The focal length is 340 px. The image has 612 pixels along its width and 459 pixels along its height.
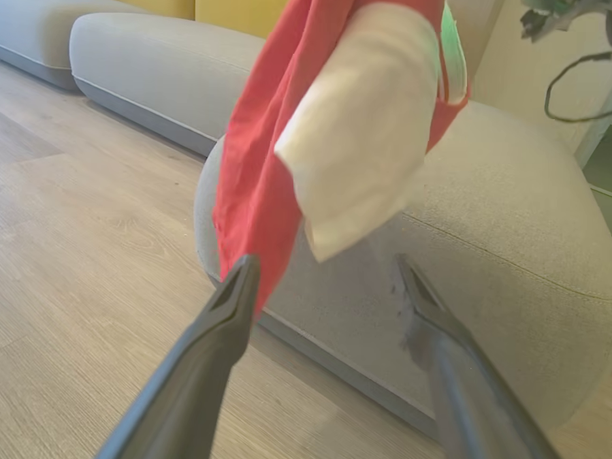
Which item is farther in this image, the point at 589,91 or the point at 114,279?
the point at 589,91

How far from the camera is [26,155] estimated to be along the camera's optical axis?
40.15 inches

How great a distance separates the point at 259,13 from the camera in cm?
158.8

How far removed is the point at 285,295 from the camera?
1.544ft

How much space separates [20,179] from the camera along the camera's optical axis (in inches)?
35.93

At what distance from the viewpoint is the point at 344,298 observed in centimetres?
41.7

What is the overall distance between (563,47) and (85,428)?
217.0cm

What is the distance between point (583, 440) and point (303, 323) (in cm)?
56.4

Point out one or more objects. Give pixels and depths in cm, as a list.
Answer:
- seat [514,227]: 33.2 cm

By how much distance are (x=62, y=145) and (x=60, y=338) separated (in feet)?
2.67

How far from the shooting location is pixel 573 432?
55.2cm

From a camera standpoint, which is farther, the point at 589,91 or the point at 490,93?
the point at 490,93

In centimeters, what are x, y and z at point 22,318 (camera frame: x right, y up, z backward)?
(-46.4, -14.6, -57.2)

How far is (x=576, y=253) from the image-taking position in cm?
31.3

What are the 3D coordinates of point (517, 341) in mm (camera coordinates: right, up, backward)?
(213, -114, -319)

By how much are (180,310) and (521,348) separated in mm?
553

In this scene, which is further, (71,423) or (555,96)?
(555,96)

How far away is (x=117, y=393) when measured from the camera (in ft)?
1.63
